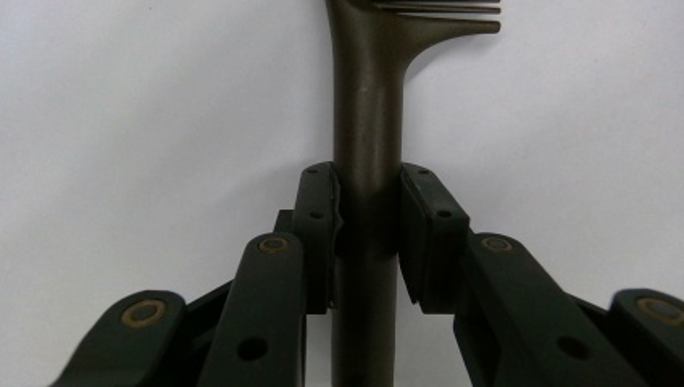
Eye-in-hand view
Prompt: Tell me how far into the scene the surface at (73, 366) sits, measured from the camera.
(1) 12.2 cm (2) 7.6 cm (3) 2.9 cm (4) 4.7 cm
Response: 4

Prompt: What's the distance to the handle at (367, 162) from the camera position?
(1) 5.3 cm (2) 8.4 cm (3) 20.7 cm (4) 13.2 cm
Response: 2

Prompt: how far is it the surface at (604, 295) to the handle at (367, 162)
(1) 17.5 cm (2) 9.8 cm
Response: 2

Prompt: Compute the norm of the vector from the surface at (275, 95) to the surface at (402, 174).
(1) 20.6 cm (2) 4.5 cm (3) 9.6 cm
Response: 2

Prompt: How far does the surface at (321, 353) lie from the point of view of this shot?
(1) 4.3 cm (2) 11.9 cm (3) 2.6 cm (4) 7.2 cm
Response: 2

Prompt: I need the actual distance from the surface at (73, 366) to the surface at (531, 92), not the on-screen one.
(1) 44.7 cm (2) 85.8 cm (3) 12.1 cm (4) 23.2 cm
Response: 3

